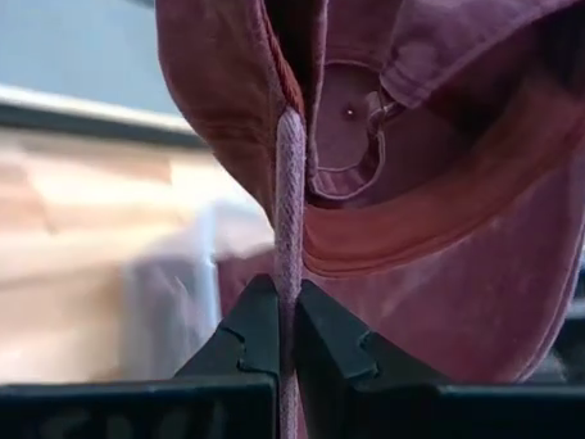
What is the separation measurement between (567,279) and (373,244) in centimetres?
7.6

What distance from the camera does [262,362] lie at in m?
0.063

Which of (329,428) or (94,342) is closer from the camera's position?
(329,428)

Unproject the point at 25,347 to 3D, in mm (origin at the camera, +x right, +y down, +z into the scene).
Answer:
(-243, 116, 351)

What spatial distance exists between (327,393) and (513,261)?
128 millimetres

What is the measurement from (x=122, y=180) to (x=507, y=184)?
46.4cm

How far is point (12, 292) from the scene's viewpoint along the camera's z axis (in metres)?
0.359

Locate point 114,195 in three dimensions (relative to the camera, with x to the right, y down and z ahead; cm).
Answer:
(-22.1, -3.0, 49.7)

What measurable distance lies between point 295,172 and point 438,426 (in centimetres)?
6.1

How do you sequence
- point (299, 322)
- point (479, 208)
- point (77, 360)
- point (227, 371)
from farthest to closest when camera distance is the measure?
point (77, 360)
point (479, 208)
point (299, 322)
point (227, 371)

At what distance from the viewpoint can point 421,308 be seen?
6.61 inches

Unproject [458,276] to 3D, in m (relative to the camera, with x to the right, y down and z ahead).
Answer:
(0.065, 0.022, 0.170)

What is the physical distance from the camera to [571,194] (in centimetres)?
16.6

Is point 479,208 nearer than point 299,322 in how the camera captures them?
No

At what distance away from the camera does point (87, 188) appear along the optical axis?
46.8 cm

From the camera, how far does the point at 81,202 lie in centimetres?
45.3

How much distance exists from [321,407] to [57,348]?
0.389m

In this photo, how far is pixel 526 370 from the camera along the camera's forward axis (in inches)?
6.58

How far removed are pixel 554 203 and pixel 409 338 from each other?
0.246 feet

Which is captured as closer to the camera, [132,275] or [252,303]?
[252,303]

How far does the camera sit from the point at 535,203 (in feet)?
0.552

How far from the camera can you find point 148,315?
408 mm

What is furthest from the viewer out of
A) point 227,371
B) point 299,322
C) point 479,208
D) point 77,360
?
point 77,360
